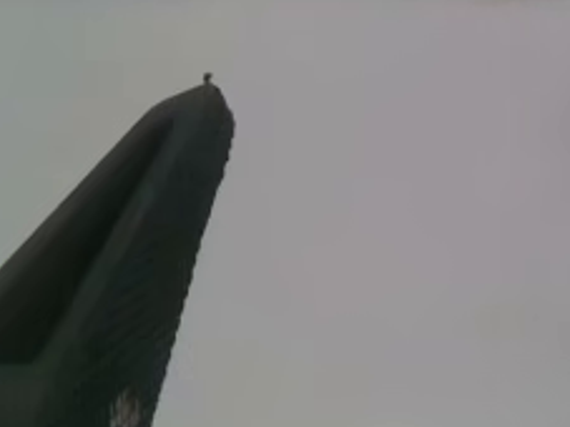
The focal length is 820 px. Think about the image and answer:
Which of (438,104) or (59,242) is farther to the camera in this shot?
(438,104)

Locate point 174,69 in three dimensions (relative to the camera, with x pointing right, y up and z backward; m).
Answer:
(-0.051, 0.070, -0.412)

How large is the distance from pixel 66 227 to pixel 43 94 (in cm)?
32.7

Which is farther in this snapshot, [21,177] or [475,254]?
[21,177]

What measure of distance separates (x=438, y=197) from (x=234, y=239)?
3.17 inches

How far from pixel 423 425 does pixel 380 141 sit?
0.140m

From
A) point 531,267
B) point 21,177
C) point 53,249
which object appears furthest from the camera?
point 21,177

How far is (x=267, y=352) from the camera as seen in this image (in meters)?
0.282

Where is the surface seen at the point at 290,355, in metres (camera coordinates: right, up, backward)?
(0.003, -0.047, -0.280)

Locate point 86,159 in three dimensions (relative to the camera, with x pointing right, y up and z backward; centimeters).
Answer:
(-8.0, 2.4, -36.8)

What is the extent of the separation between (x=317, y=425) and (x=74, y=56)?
0.247m

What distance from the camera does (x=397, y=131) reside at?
35.7cm

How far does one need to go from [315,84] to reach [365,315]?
0.462 ft

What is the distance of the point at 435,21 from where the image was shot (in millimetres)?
418

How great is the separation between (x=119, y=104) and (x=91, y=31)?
0.070 metres

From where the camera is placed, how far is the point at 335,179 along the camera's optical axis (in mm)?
340

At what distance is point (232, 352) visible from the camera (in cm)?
28.4

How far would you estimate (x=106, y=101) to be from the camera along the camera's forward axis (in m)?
0.398

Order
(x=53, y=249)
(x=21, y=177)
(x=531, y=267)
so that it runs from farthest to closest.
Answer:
(x=21, y=177) > (x=531, y=267) > (x=53, y=249)

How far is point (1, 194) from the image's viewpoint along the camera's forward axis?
35.9 centimetres

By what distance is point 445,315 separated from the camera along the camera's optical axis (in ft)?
0.924

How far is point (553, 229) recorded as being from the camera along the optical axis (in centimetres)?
30.3
